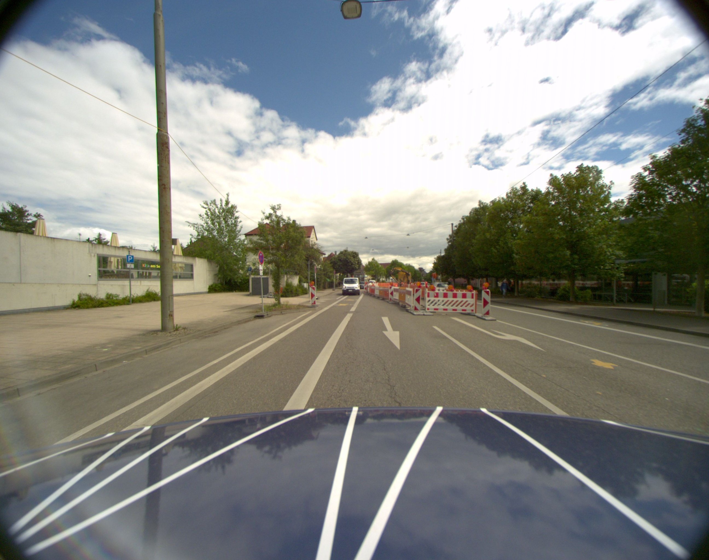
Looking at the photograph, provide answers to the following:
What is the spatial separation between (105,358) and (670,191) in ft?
70.0

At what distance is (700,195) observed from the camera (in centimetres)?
938

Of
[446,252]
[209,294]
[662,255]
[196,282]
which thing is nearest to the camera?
[662,255]

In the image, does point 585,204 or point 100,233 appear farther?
point 100,233

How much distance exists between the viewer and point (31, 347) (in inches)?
226

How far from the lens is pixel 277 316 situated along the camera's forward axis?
12.0 m

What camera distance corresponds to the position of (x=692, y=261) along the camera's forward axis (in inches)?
393

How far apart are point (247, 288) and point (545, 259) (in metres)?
26.9

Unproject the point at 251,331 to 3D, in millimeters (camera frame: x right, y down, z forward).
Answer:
(-3653, 1687, 8686)

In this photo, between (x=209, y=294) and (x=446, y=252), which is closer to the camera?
(x=209, y=294)

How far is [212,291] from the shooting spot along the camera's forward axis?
24721 mm

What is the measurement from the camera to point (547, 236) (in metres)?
15.7

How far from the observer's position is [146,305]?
14.1 metres

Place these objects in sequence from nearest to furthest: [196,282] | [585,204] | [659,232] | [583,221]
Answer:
[659,232] → [583,221] → [585,204] → [196,282]

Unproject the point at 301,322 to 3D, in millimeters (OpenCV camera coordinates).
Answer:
(-2230, 1649, 10291)

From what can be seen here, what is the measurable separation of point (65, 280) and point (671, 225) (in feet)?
89.4

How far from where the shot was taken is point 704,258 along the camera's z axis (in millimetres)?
9928

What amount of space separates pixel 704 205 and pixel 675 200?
1.49 meters

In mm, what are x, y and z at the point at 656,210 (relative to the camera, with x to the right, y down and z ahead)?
(12512, -2985, 10365)

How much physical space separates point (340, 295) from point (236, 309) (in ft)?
49.3

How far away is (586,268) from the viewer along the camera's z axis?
15.8m

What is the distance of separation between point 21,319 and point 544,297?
31.4 m

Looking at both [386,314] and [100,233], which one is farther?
[100,233]
